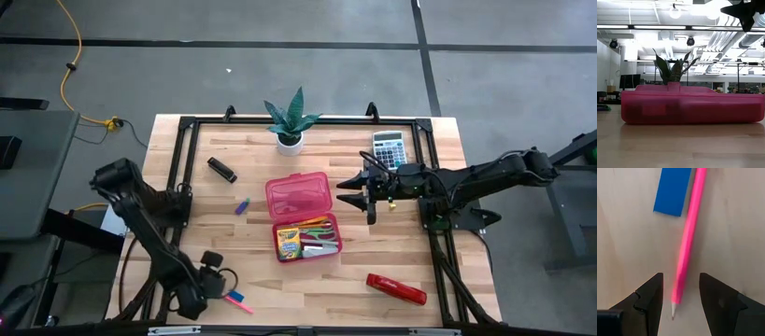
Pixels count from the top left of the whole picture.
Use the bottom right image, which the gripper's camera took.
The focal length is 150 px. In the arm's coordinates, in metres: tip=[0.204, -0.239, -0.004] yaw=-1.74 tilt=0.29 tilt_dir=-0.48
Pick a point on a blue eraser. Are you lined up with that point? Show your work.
Blue eraser: pixel (672, 189)
Going straight down, the gripper lands at: (681, 276)
Offset right in the image ≈ -0.007 m
Offset up in the image ≈ 0.068 m
Image right, in the arm's axes = (cos(yaw), sin(yaw)) = (cos(-1.74), sin(-1.74)) = (-0.168, -0.986)
Image up, in the arm's axes = (-sin(yaw), cos(yaw)) = (0.986, -0.168)
Move = offset right × image right + offset up × image up = -0.007 × (-0.168, -0.986) + 0.068 × (0.986, -0.168) = (0.068, -0.005) m
New position = tip + move = (0.204, -0.239) + (0.068, -0.005) = (0.272, -0.244) m
Length of the move = √(0.068² + (-0.005)²) = 0.068 m
Lined up (within 0.02 m)? 0.068 ≥ 0.02, so no
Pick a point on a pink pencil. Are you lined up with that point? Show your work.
Pink pencil: pixel (686, 238)
Going straight down, the gripper lands at: (681, 276)
Offset right in the image ≈ 0.004 m
Offset up in the image ≈ 0.030 m
Image right, in the arm's axes = (cos(yaw), sin(yaw)) = (cos(-1.74), sin(-1.74)) = (-0.168, -0.986)
Image up, in the arm's axes = (-sin(yaw), cos(yaw)) = (0.986, -0.168)
Move = offset right × image right + offset up × image up = 0.004 × (-0.168, -0.986) + 0.030 × (0.986, -0.168) = (0.029, -0.009) m
New position = tip + move = (0.204, -0.239) + (0.029, -0.009) = (0.233, -0.248) m
Length of the move = √(0.029² + (-0.009)²) = 0.030 m
Lined up (within 0.02 m)? 0.030 ≥ 0.02, so no
